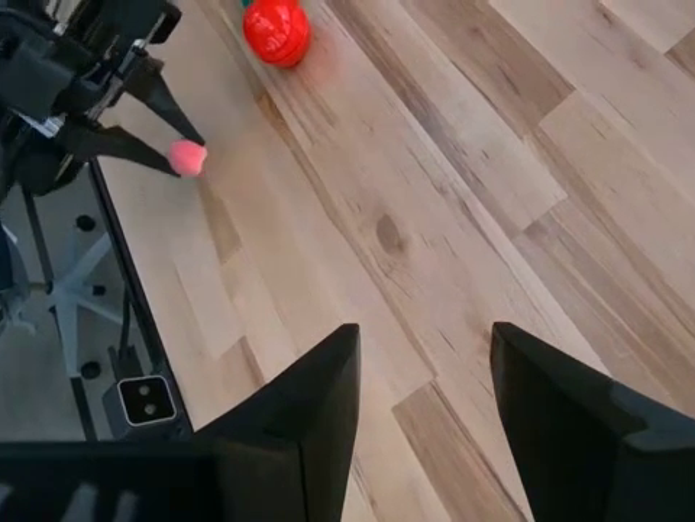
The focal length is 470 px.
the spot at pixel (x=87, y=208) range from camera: 211.6 centimetres.
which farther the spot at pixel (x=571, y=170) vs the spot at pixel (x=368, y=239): The spot at pixel (x=368, y=239).
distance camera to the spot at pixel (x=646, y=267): 24.1 centimetres.
